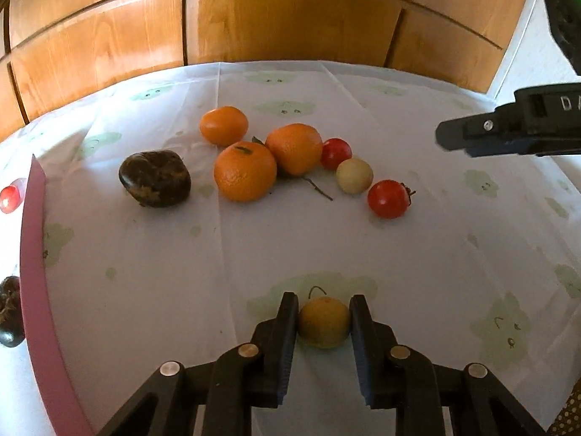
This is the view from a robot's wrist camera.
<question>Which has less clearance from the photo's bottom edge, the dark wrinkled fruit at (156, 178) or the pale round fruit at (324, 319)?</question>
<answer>The pale round fruit.</answer>
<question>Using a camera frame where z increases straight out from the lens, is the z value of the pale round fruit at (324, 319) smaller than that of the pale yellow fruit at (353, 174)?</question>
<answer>Yes.</answer>
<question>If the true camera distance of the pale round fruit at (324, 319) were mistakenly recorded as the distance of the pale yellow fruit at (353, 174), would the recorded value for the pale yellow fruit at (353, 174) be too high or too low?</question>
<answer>Too low.</answer>
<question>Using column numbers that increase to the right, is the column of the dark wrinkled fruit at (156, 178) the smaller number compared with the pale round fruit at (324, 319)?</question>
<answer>Yes.</answer>
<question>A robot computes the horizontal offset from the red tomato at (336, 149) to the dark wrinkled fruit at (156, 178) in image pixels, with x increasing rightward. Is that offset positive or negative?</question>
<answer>Negative.</answer>
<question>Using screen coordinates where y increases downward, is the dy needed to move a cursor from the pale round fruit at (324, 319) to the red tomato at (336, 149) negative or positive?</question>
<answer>Negative.</answer>
